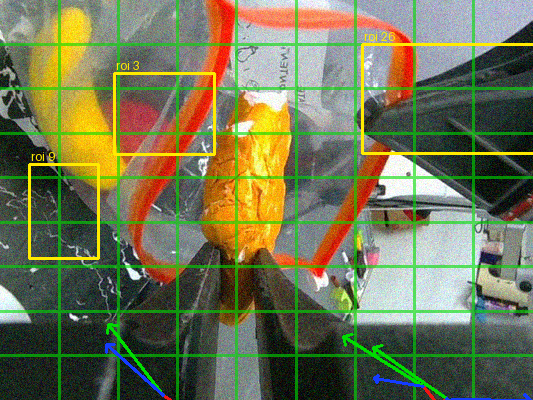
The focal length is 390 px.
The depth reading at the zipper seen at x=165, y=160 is 14 cm.
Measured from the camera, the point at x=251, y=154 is 13 cm away.
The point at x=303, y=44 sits 17 cm from the camera.
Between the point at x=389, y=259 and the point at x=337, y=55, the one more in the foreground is the point at x=337, y=55.
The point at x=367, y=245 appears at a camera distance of 102 cm.
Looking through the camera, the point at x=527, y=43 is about 18 cm away.
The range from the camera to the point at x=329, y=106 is 18 cm.
